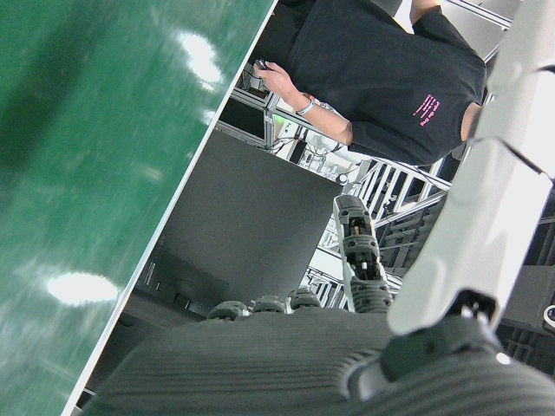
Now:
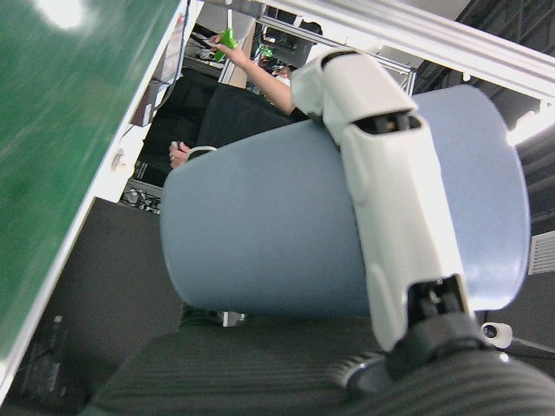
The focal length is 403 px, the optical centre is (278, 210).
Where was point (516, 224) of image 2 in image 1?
out of view
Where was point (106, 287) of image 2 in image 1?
[200, 202]
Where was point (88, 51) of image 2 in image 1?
out of view
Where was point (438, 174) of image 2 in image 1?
out of view
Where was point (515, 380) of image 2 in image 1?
on the gripper
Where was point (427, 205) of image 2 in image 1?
out of view
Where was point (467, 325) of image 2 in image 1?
on the gripper
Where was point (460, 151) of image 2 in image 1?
out of view
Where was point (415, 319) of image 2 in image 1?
on the gripper
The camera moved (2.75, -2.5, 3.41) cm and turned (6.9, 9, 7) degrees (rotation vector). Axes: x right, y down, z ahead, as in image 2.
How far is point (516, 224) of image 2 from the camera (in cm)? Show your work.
Match in image 1: out of view, so can't triangulate
Depth by eye ≈ 9.8 cm
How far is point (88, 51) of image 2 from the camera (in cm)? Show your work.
Match in image 1: out of view, so can't triangulate
Depth by eye ≈ 23.1 cm
